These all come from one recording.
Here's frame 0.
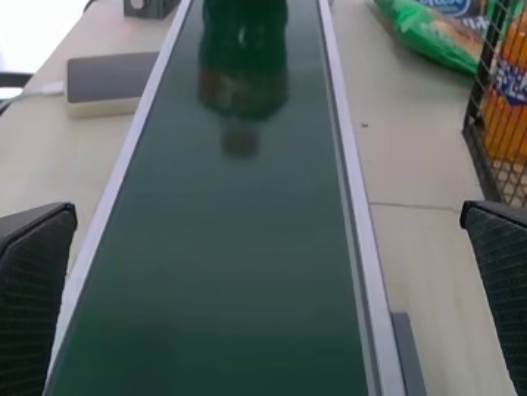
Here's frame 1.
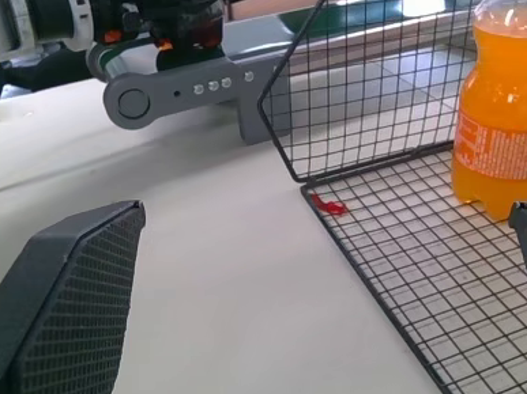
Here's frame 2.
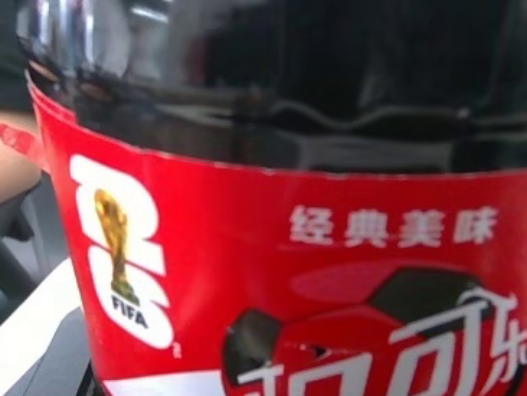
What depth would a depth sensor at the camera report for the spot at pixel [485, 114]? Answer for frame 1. Depth: 29.5 centimeters.
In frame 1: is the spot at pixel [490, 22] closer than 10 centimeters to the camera no
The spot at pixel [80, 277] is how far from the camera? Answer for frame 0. Approximately 17.7 centimeters.
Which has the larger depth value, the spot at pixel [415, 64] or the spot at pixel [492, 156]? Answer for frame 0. Looks like the spot at pixel [415, 64].
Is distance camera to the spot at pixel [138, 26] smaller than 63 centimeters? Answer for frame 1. yes
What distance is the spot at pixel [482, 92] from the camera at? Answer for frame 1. 29.5 centimeters.
